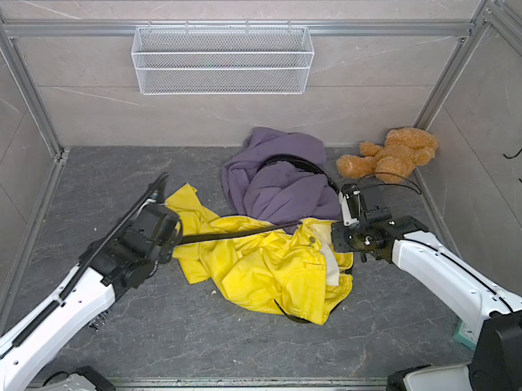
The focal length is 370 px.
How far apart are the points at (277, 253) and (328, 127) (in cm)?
50.6
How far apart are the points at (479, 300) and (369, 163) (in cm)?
67.6
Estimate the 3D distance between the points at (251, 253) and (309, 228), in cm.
15.4
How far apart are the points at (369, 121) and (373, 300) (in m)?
0.569
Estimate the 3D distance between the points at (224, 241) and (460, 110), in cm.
75.2
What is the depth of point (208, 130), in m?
1.202
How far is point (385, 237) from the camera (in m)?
0.612
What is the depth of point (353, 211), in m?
0.712
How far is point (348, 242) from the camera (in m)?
0.776
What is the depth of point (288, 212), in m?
0.966
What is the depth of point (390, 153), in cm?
110.7
